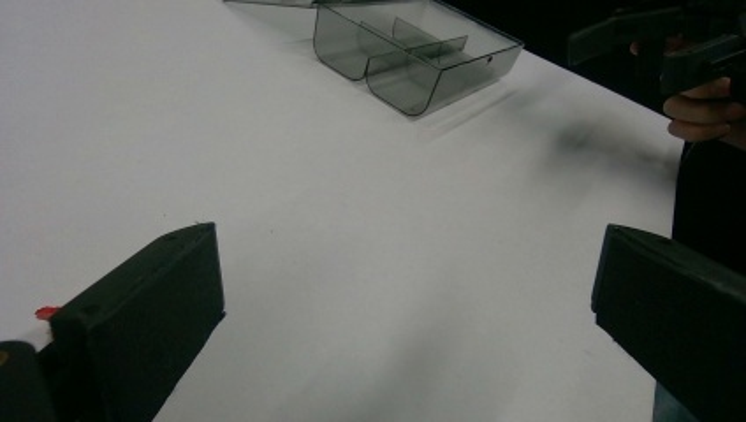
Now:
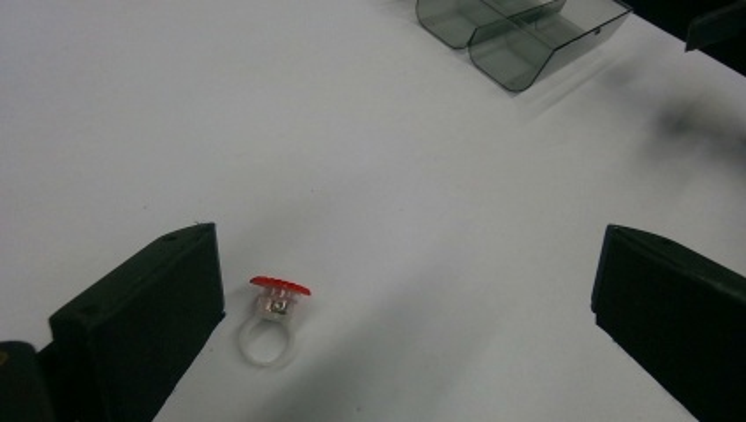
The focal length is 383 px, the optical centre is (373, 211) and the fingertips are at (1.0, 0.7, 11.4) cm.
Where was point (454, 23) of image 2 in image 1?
[355, 59]
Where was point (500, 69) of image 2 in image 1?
[402, 98]
